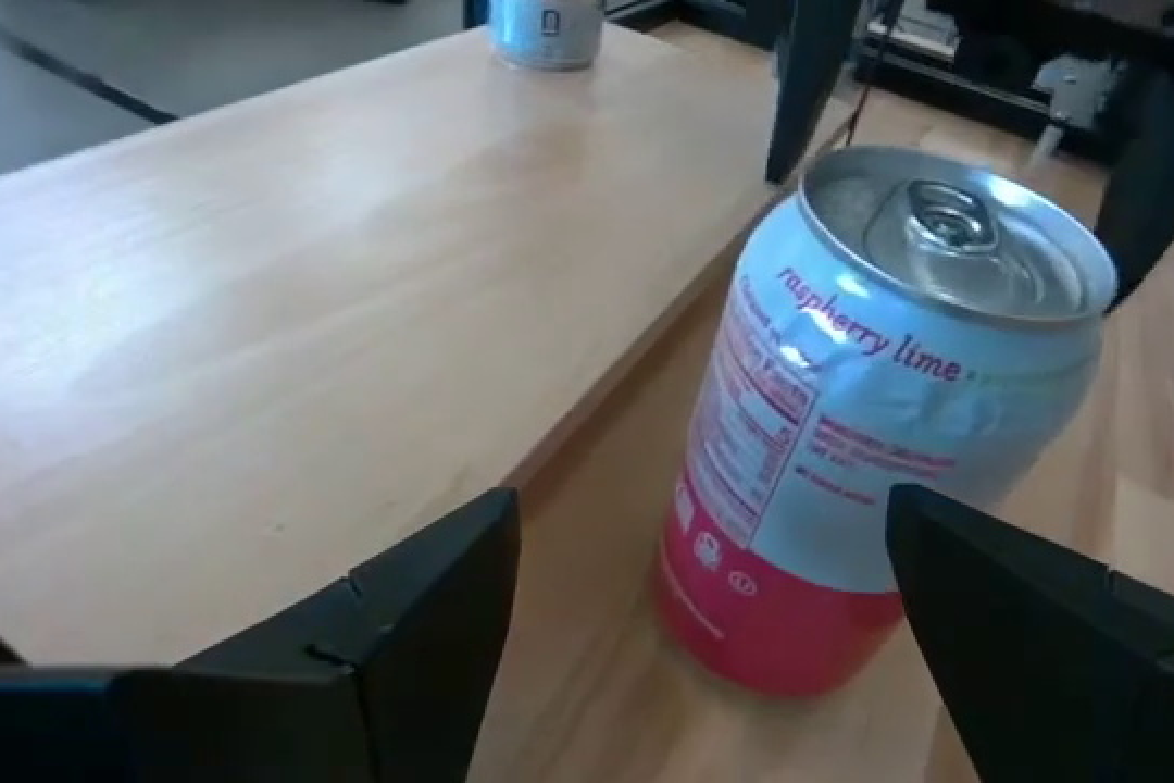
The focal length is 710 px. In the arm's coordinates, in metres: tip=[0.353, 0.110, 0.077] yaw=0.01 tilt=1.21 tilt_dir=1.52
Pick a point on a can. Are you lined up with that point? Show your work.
Can: at (905, 359)
Where the gripper would land, going straight down: (631, 756)
Gap right in the image ≈ 0.024 m
Gap up in the image ≈ 0.012 m
Image right, in the arm's axes = (cos(yaw), sin(yaw)) = (cos(0.01), sin(0.01)) = (1.000, 0.010)
Image up, in the arm's axes = (-sin(yaw), cos(yaw)) = (-0.010, 1.000)
Move = gap right × image right + gap up × image up = 0.024 × (1.000, 0.010) + 0.012 × (-0.010, 1.000) = (0.024, 0.012) m
Target = tip + move = (0.353, 0.110) + (0.024, 0.012) = (0.377, 0.122) m
Length of the move = √(0.024² + 0.012²) = 0.027 m
Lined up (within 0.02 m)? 0.027 ≥ 0.02, so no
